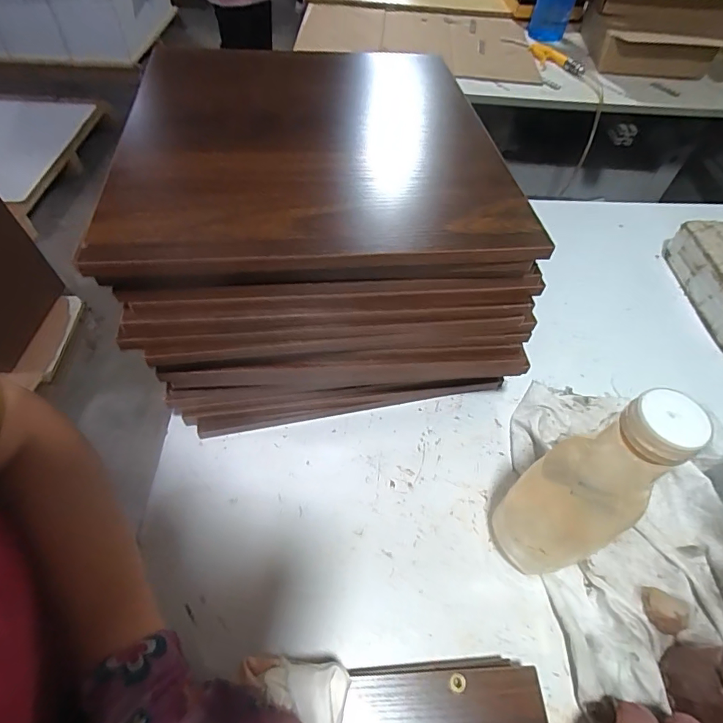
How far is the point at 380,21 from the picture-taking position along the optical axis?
5.514 feet

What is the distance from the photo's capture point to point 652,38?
3.810ft

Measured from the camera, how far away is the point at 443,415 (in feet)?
1.65

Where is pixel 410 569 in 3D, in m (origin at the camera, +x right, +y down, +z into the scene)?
(0.044, 0.188, 0.401)

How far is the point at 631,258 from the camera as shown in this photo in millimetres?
694

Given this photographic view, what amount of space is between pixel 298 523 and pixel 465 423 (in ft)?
0.69

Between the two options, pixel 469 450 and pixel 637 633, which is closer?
pixel 637 633

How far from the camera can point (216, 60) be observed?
1.742ft

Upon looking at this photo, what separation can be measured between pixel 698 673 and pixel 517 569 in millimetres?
137

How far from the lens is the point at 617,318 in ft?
2.00

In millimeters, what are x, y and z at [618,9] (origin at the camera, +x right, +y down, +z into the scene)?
(722, -988, 1242)

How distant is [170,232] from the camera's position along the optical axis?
12.87 inches

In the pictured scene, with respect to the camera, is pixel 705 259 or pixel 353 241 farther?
pixel 705 259

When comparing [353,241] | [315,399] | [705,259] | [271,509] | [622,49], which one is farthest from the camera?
[622,49]

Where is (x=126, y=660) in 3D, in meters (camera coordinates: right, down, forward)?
(-0.147, 0.187, 0.277)

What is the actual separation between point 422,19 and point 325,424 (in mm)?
1709

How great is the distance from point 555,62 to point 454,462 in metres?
1.33

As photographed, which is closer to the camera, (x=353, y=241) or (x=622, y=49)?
(x=353, y=241)

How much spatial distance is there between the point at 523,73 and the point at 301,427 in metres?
1.29

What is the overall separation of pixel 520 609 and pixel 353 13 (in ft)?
6.83

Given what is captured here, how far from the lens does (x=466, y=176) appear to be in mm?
382

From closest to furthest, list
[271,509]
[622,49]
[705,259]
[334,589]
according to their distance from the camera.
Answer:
[334,589]
[271,509]
[705,259]
[622,49]

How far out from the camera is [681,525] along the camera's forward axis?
0.43 metres
